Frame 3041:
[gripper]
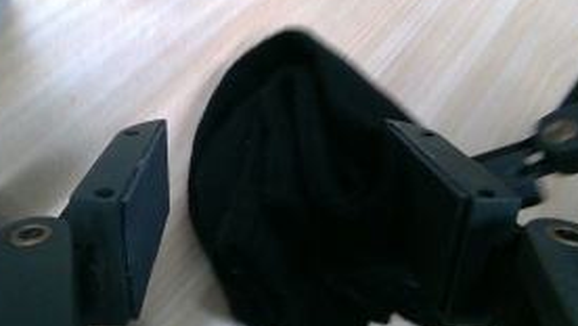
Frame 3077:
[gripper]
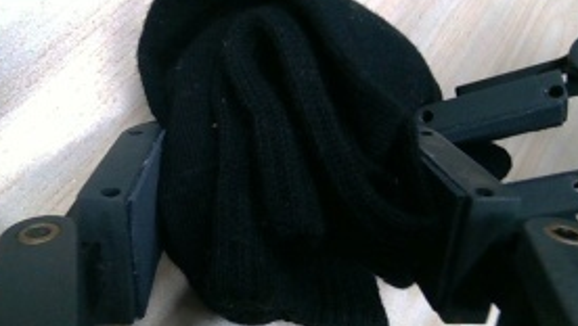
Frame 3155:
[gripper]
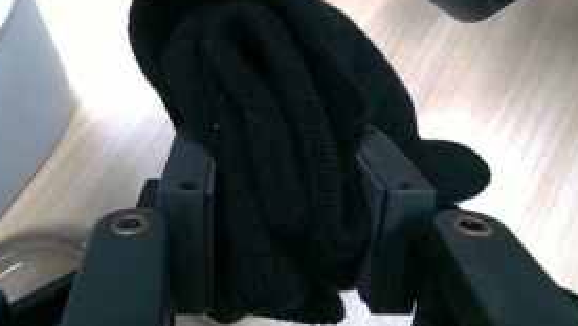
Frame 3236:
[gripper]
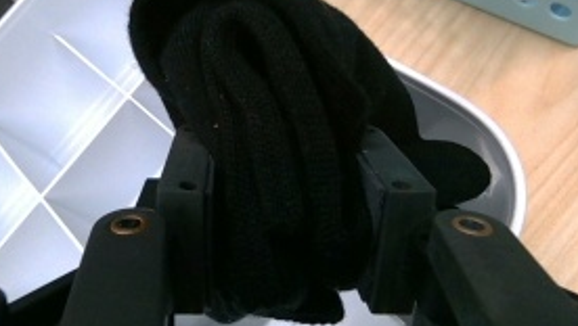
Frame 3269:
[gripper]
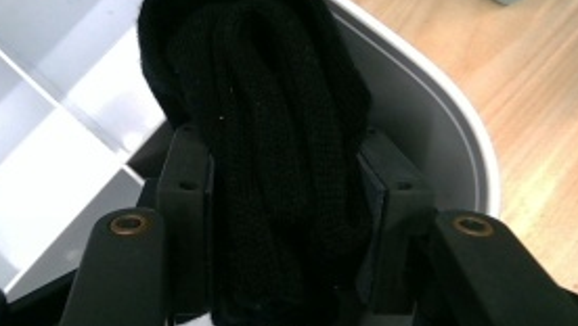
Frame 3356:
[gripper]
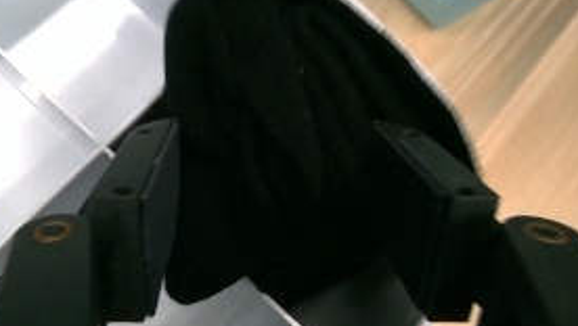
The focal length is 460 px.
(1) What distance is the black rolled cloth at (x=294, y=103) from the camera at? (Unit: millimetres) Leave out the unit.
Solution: 107
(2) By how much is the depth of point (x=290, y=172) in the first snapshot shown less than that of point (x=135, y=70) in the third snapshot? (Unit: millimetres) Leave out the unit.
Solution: 66
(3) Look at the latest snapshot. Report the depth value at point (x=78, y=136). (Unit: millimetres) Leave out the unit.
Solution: 179
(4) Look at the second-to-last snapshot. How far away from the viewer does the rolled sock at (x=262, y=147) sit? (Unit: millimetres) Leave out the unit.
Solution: 83
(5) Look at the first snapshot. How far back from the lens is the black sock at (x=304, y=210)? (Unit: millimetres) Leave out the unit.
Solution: 119
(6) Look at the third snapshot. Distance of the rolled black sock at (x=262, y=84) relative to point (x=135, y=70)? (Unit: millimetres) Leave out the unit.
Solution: 135
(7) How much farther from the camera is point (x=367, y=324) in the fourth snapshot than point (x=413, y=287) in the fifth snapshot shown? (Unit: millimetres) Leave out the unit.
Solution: 107
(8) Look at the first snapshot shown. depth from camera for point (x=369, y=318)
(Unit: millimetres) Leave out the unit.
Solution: 144
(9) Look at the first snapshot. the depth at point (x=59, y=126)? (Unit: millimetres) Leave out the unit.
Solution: 123
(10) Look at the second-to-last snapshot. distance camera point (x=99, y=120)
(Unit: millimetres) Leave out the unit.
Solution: 175
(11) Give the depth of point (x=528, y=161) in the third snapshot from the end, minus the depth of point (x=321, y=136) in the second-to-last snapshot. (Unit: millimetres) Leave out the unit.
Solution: 117
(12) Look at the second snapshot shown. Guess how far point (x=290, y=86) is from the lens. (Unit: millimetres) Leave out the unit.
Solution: 85
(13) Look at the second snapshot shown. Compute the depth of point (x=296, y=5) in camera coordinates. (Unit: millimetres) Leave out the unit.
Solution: 87
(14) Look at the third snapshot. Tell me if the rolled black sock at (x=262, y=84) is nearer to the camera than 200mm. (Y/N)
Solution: Y
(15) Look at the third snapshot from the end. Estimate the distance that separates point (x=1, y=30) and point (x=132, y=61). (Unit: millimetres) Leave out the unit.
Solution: 74
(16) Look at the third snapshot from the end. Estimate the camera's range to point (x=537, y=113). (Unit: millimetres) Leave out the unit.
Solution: 209
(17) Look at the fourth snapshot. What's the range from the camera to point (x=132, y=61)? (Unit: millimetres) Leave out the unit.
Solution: 270
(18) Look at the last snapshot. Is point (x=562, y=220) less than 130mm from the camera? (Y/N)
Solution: N
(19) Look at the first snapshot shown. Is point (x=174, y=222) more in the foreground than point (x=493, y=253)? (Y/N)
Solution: N
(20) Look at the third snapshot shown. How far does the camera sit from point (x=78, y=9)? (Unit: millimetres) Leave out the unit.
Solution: 196
